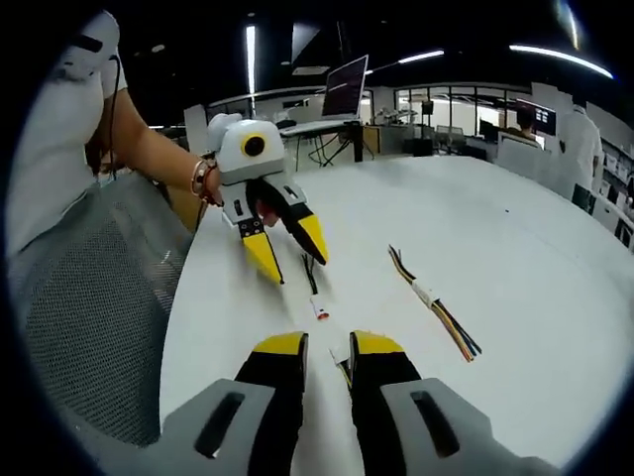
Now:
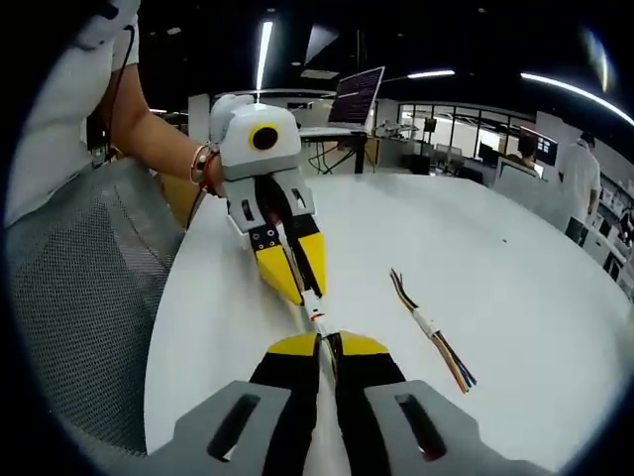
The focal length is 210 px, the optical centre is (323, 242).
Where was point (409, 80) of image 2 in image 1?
[401, 66]
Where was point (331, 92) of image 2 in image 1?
[323, 87]
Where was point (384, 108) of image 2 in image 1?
[380, 96]
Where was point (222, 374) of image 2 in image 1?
[230, 355]
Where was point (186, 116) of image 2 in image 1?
[184, 128]
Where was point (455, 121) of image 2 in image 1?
[452, 101]
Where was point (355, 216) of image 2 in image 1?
[353, 202]
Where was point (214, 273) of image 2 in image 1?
[222, 268]
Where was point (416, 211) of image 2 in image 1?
[415, 191]
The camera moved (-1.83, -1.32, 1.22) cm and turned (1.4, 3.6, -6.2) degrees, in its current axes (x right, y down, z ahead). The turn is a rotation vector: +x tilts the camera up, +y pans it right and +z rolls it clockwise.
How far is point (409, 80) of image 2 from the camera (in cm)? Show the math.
Same point in image 1: (401, 66)
Lens distortion: too large to triangulate
Estimated depth ≈ 401.7 cm
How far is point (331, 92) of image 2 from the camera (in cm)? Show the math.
Same point in image 1: (323, 87)
Lens distortion: too large to triangulate
Estimated depth ≈ 496.4 cm
